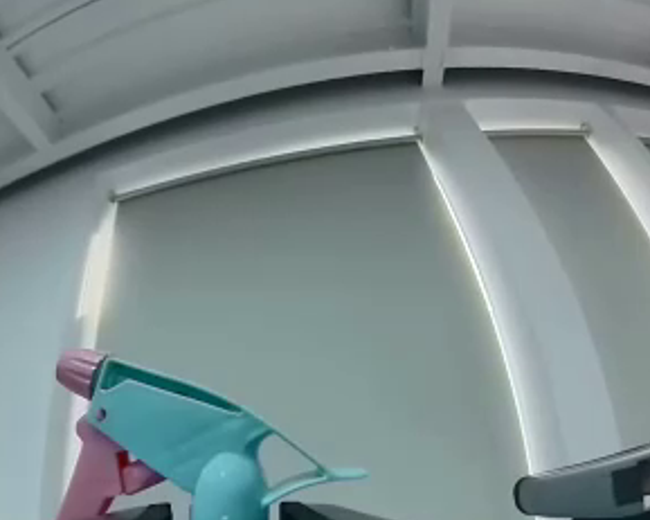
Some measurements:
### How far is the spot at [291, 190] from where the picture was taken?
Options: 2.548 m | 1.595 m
1.595 m

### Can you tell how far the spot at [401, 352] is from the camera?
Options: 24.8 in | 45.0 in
45.0 in

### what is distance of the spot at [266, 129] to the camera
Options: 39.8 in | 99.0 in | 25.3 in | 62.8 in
62.8 in

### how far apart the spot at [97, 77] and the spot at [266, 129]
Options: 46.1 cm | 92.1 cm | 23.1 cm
92.1 cm

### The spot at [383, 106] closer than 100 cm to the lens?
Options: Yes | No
No

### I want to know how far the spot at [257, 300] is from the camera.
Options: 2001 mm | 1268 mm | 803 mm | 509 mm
1268 mm

